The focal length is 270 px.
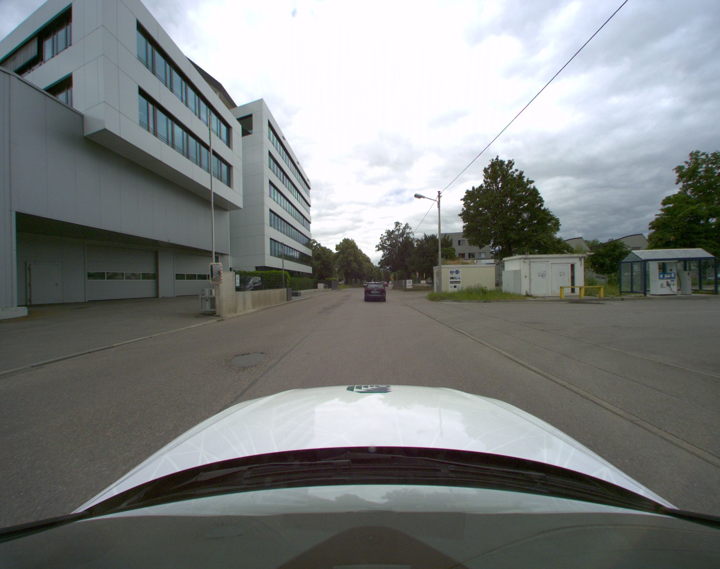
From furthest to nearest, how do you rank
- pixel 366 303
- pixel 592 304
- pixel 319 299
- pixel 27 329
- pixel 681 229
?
pixel 681 229, pixel 319 299, pixel 366 303, pixel 592 304, pixel 27 329

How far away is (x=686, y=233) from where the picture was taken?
28.7 meters

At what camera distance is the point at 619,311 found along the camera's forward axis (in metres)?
12.3

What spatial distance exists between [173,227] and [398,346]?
19503 mm

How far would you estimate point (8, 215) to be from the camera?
1014 cm

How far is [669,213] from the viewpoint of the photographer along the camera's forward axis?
98.5ft

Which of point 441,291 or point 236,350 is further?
point 441,291

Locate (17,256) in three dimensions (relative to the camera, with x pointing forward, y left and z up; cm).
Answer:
(1038, 1338, 102)

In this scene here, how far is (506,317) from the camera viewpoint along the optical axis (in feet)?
35.1

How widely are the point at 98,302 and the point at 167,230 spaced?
18.8 ft

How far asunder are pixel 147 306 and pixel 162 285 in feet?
26.6

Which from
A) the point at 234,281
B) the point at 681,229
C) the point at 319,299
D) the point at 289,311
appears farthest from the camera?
the point at 681,229

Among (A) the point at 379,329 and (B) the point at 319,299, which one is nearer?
(A) the point at 379,329

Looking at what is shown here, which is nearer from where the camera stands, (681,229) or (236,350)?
(236,350)

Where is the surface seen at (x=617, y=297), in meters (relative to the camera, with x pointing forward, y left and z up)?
(17.90, -16.81, -0.93)

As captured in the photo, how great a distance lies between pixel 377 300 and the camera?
76.7 feet

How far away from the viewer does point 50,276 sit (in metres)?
15.1

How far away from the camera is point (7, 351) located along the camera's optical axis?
599cm

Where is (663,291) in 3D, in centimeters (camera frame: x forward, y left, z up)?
(1828, -2024, -57)

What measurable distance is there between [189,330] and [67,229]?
47.1 ft

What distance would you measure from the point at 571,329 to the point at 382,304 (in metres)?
13.0

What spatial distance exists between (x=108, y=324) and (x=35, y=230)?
1141cm

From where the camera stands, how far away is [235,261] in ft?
105
